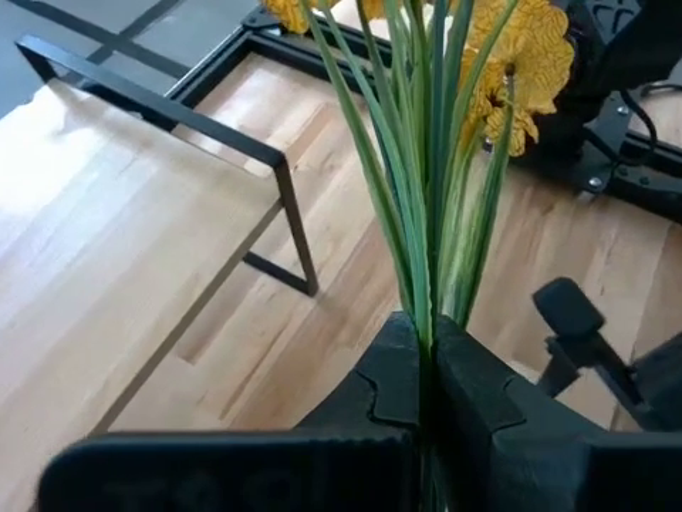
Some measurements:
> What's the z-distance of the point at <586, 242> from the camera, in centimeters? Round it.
40 cm
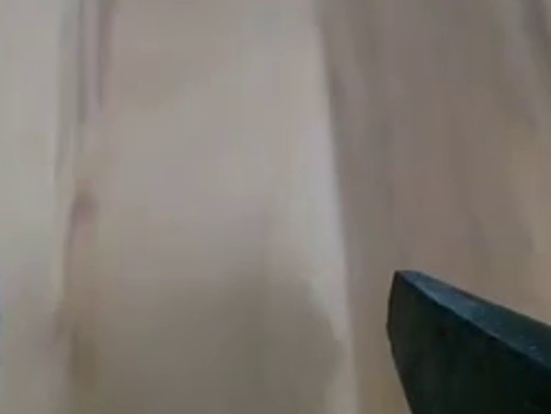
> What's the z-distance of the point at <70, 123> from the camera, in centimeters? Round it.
14 cm
